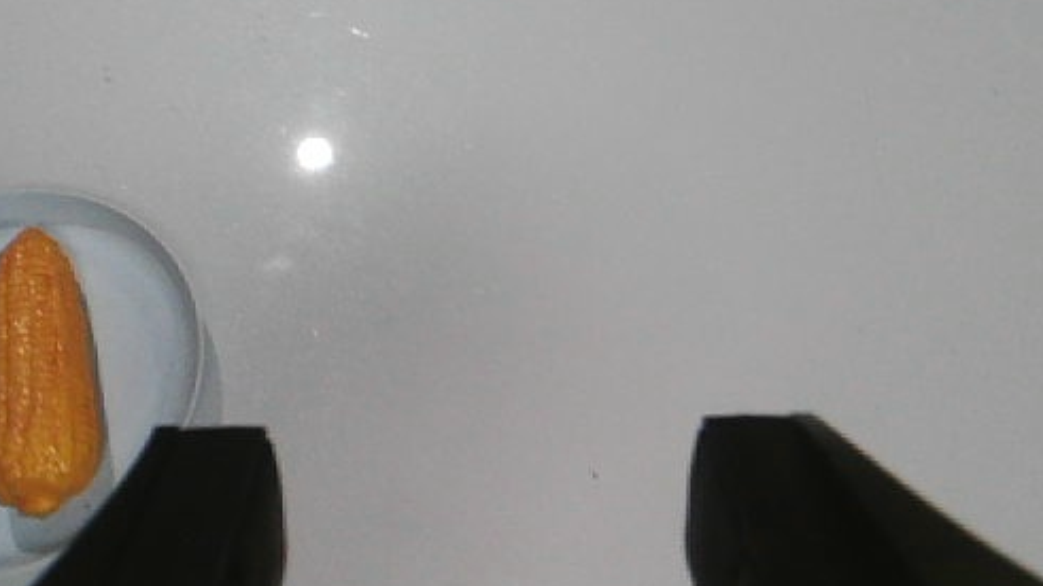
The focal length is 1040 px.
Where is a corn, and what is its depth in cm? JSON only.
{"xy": [39, 425], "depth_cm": 45.0}
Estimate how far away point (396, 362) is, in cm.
50.6
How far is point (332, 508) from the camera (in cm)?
47.8
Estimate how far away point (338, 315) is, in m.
0.515
